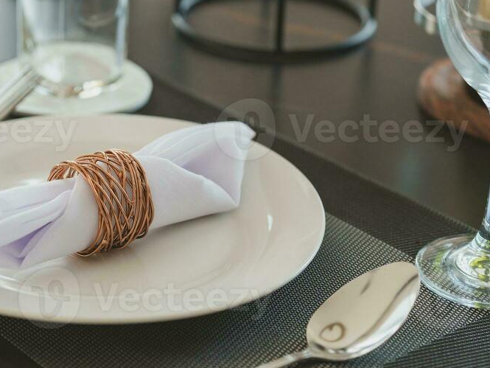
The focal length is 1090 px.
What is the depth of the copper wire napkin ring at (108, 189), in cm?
58.6
